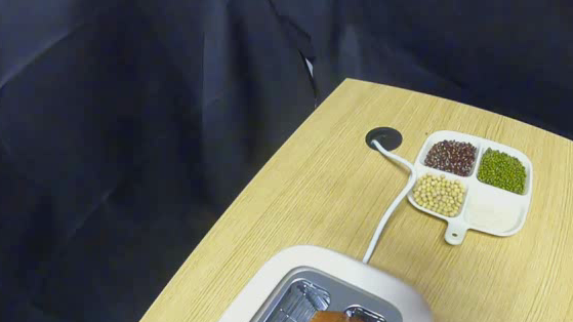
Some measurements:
In this picture, how far from the camera is the spot at 108,23?
62 cm
In this picture, how far from the camera is the round dark grommet at 382,138?
54 cm
In this picture, how far from the camera is the white divided tray at 474,185?
40 cm
In this picture, how far from the camera is the spot at 555,255?
30 cm
In this picture, how far from the camera is the wooden table at 543,303?
26 cm
In this picture, how far from the camera is the spot at 483,83?
64 cm
Which lies at the greater depth: the spot at 309,284 or the spot at 294,81?
the spot at 294,81
How far from the wooden table at 543,303 is the white divided tray at 474,185?
20 cm
